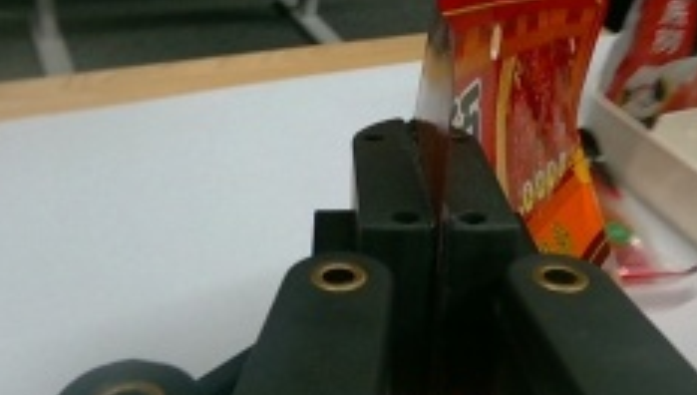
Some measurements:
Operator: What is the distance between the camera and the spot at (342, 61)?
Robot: The z-distance from the camera to the spot at (342, 61) is 566 mm.
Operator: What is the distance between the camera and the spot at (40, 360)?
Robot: The z-distance from the camera to the spot at (40, 360) is 288 mm.
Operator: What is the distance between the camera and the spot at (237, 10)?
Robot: The z-distance from the camera to the spot at (237, 10) is 2088 mm.
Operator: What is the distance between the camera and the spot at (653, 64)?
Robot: The z-distance from the camera to the spot at (653, 64) is 447 mm.
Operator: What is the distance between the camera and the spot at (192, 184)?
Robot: The z-distance from the camera to the spot at (192, 184) is 396 mm.
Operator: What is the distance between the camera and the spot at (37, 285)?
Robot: The z-distance from the camera to the spot at (37, 285) is 318 mm.
